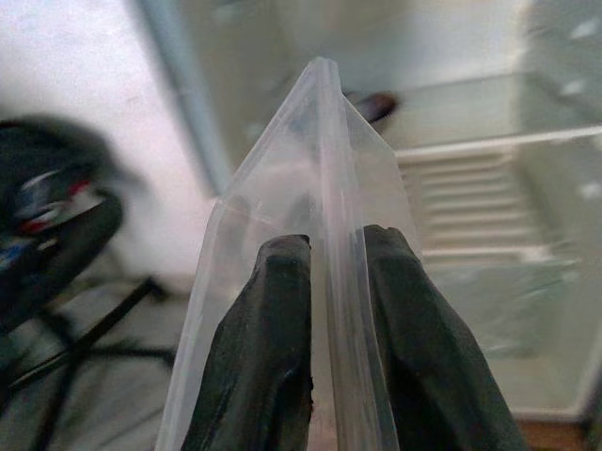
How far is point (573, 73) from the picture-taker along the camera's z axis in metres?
0.435

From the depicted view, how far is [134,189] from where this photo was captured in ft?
3.356

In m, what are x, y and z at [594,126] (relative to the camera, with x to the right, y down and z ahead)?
(0.304, -0.097, 0.391)

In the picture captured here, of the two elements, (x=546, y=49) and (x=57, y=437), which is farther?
(x=57, y=437)

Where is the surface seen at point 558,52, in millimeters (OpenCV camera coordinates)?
(317, -207, 466)

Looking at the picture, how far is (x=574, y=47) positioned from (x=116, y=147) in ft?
3.078

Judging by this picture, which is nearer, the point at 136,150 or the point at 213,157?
the point at 213,157

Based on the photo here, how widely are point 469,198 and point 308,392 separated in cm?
55.8

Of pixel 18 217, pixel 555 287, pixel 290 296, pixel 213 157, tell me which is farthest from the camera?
pixel 18 217

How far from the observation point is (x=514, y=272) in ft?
1.563

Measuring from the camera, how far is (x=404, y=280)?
2.77 inches

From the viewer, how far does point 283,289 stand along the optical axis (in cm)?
6.9

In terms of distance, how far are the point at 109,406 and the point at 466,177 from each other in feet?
3.227

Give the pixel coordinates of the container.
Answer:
(310, 179)

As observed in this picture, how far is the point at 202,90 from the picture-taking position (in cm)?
34.0

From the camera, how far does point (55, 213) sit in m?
0.842

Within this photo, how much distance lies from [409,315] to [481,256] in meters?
0.461

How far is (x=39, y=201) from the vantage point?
2.728 feet
